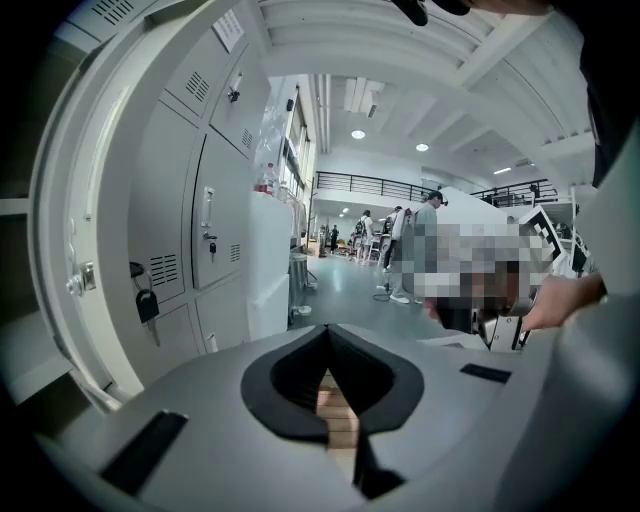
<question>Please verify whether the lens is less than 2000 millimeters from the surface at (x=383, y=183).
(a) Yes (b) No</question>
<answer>b</answer>
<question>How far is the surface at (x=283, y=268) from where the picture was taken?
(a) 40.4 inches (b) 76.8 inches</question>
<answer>a</answer>
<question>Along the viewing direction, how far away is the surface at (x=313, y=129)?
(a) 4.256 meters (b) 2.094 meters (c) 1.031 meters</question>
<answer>a</answer>
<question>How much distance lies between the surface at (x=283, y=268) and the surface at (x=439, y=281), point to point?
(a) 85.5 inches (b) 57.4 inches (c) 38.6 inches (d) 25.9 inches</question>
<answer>c</answer>
